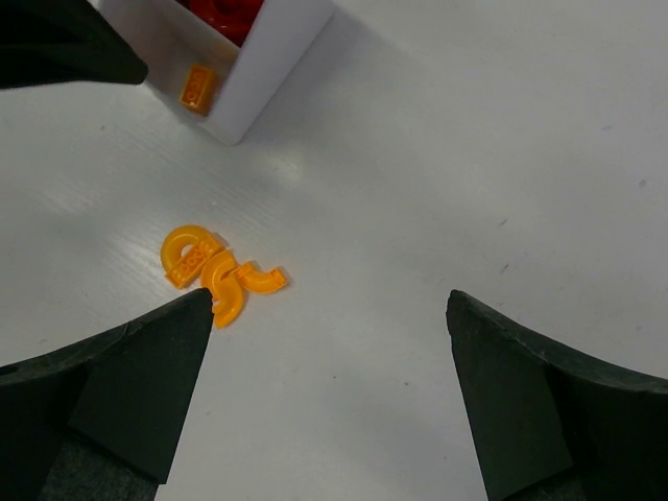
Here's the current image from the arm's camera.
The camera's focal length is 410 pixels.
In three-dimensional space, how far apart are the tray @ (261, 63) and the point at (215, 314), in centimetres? 18.7 cm.
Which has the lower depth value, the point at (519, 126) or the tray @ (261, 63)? The tray @ (261, 63).
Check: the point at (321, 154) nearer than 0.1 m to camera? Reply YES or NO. NO.
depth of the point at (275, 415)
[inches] 13.0 in.
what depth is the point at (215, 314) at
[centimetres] 32.1 cm.
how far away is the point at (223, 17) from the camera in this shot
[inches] 10.8 in.
